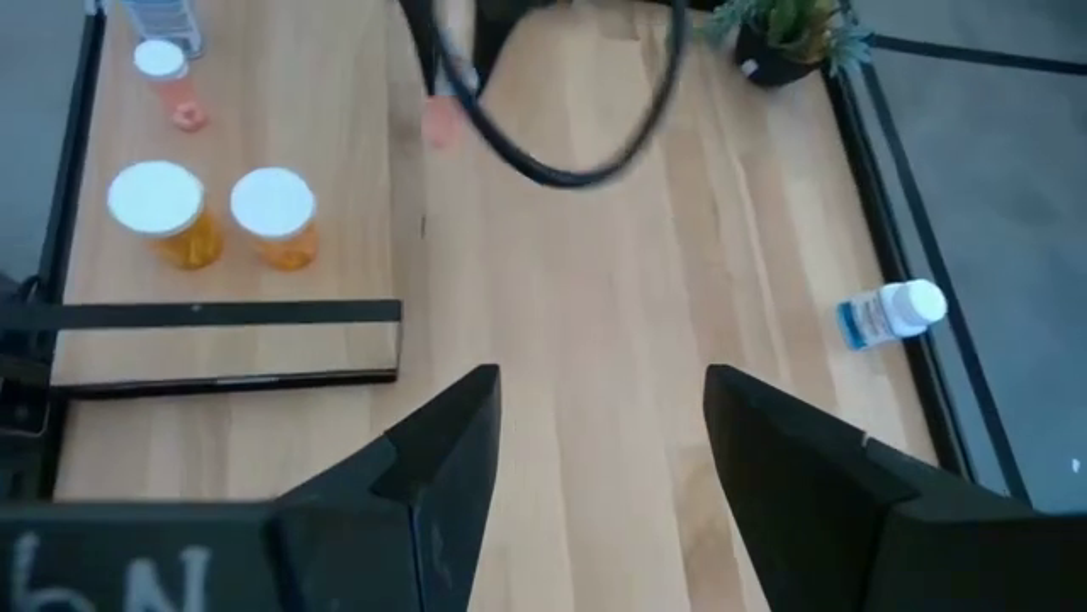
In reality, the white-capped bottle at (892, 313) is 5.0 cm wide.
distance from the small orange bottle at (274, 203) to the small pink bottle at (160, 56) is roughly 12.3 cm
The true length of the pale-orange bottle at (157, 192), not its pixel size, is 7.4 cm.
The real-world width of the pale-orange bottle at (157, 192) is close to 4.3 cm.
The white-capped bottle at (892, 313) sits 49.5 cm from the camera.
